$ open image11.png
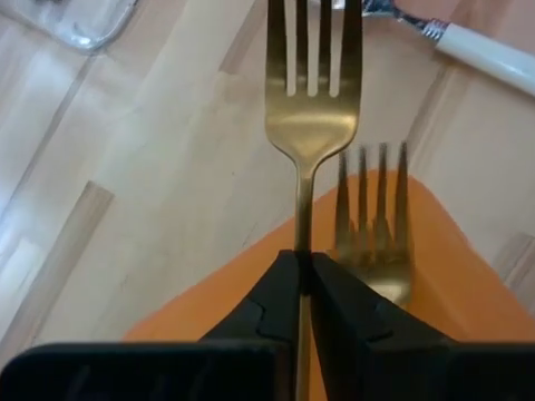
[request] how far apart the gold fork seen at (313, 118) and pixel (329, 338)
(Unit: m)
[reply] about 0.058 metres
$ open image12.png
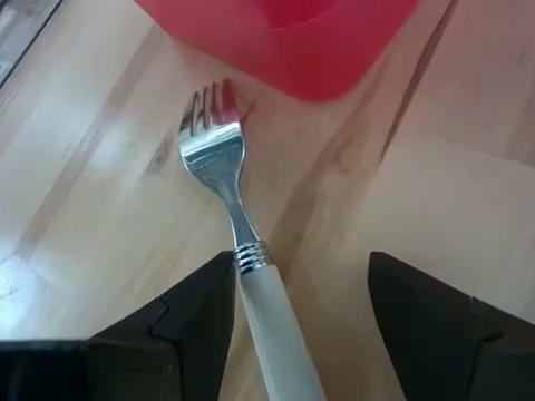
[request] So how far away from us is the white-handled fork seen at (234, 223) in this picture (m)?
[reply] about 0.125 metres
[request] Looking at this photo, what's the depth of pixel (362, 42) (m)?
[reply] about 0.115 metres
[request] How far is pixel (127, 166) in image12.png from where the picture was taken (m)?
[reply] about 0.154 metres
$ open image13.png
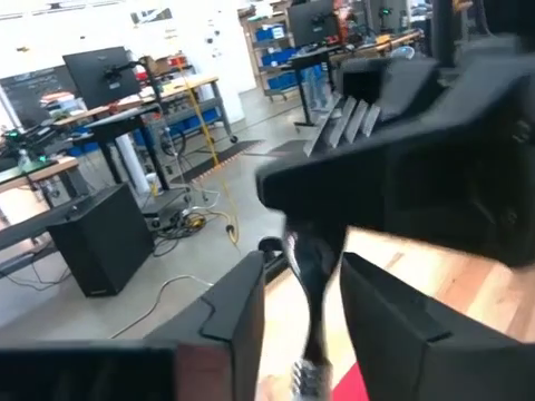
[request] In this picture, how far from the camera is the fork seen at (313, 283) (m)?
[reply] about 0.110 metres
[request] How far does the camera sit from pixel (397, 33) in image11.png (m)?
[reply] about 0.192 metres
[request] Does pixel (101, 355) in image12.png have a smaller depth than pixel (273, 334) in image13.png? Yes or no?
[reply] yes
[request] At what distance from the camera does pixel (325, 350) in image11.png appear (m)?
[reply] about 0.081 metres
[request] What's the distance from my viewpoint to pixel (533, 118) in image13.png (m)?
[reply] about 0.094 metres
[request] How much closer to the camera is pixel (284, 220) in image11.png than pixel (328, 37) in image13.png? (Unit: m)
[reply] 3.946 metres
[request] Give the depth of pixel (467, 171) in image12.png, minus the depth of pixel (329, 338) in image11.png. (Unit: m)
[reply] 0.032 metres
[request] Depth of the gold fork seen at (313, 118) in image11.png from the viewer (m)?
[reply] about 0.102 metres
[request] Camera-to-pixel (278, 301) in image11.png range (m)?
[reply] about 0.072 metres
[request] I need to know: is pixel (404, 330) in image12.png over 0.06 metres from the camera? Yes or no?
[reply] yes
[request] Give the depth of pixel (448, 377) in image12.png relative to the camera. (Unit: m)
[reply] about 0.067 metres
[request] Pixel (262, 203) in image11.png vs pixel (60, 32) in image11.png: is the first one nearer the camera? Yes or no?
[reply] yes
